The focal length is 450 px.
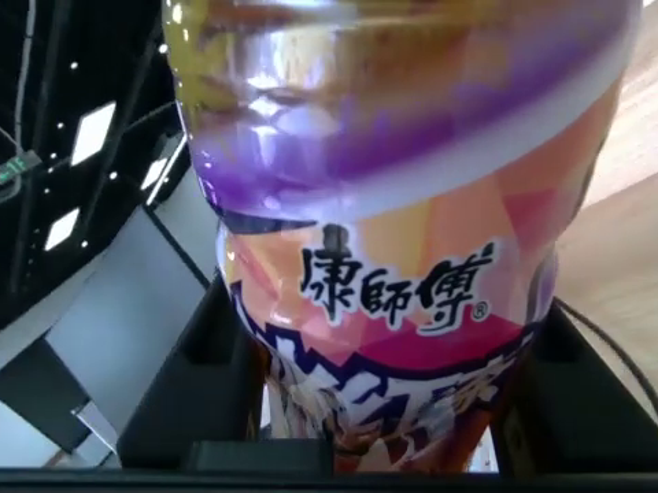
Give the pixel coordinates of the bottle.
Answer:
[398, 233]

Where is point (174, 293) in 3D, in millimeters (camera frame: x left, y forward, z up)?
(240, 705, -74)

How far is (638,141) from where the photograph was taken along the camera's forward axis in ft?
1.251

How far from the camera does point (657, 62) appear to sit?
33.9cm

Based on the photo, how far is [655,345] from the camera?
275 millimetres

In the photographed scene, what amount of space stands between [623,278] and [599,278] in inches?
0.85

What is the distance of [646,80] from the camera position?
1.151 ft

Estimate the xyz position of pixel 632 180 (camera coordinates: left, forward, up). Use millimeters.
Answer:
(-277, 403, 60)

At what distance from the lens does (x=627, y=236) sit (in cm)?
37.0

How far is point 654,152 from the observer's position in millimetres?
381

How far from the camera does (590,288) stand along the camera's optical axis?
361mm

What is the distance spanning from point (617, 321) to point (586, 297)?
45 millimetres

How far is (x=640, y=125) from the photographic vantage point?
372 mm
